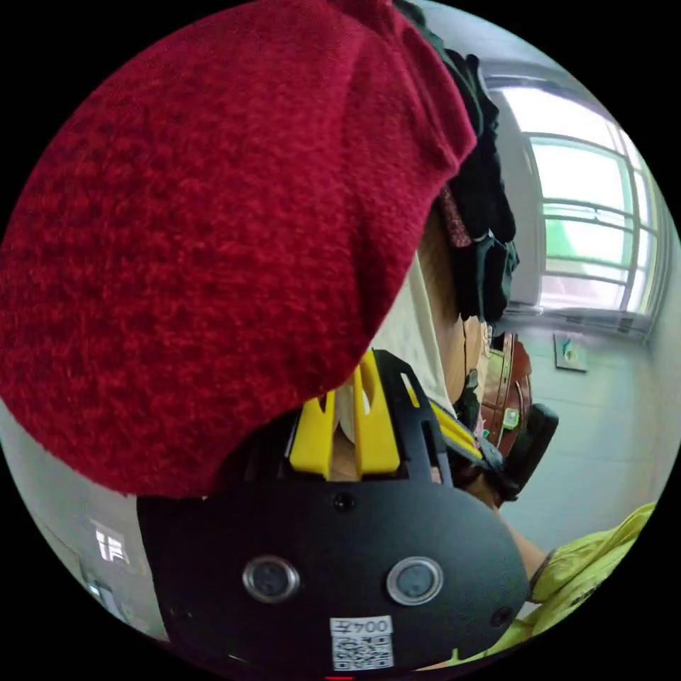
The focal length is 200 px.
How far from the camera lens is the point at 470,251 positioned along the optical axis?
512 millimetres

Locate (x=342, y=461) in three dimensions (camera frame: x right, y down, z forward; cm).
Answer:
(-0.2, 18.4, 29.6)

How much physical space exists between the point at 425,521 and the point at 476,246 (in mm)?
690

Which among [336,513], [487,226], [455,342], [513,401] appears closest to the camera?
[336,513]

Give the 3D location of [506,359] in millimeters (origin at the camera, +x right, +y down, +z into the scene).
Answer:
(1765, 123, 1759)

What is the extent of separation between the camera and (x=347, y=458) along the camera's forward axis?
11.89 inches

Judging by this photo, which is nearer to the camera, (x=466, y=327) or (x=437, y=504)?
(x=437, y=504)

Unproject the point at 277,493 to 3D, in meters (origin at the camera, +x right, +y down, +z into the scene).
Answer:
(-0.019, 0.042, 0.047)

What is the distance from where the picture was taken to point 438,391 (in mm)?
494

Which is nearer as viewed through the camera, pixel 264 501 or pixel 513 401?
pixel 264 501

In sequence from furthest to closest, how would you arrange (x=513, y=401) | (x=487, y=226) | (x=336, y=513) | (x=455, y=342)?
1. (x=513, y=401)
2. (x=455, y=342)
3. (x=487, y=226)
4. (x=336, y=513)

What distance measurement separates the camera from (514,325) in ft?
6.959

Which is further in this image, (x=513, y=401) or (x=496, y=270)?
(x=513, y=401)

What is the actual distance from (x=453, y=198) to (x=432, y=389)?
0.527m

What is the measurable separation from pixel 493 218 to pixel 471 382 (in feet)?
3.261

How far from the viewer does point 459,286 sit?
0.638m

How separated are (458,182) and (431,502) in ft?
2.133

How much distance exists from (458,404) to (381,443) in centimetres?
110.6

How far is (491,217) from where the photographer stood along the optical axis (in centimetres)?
40.0

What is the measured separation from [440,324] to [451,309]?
4.89 inches

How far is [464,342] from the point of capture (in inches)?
34.88

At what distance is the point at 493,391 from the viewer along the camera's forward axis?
1.607 metres

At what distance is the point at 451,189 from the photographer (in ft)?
1.302
